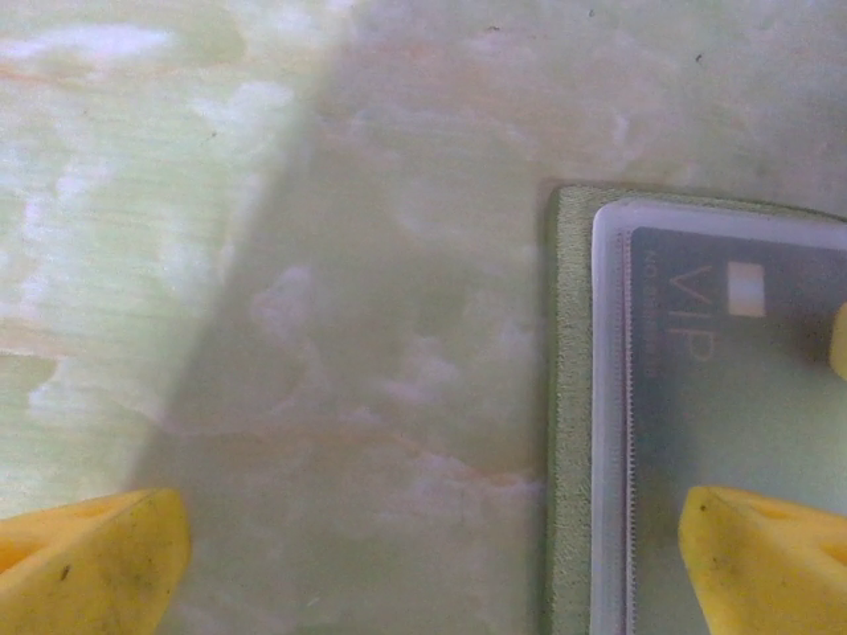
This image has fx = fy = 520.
Which direction and how far sideways to align the fingertips with the dark card located at (715, 344)? Report lengths in inches. Answer in JSON. Count right as positive. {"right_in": 2.3}
Which one, up or down in the camera frame, makes the tool point straight at the dark card located at (715, 344)? Answer in JSON. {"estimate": "up"}
Tell me whether the card holder located at (572, 397) is left or right of the end effector. Answer in JSON. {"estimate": "right"}
For the card holder located at (572, 397), give the up-or-down offset from the gripper's boresight in the wrist image. Report lengths in inches. Answer in JSON. Positive means down. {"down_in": -0.2}
How far away from the viewer does the card holder located at (572, 397) sit? Report lengths in inches. Answer in JSON. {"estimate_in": 4.3}
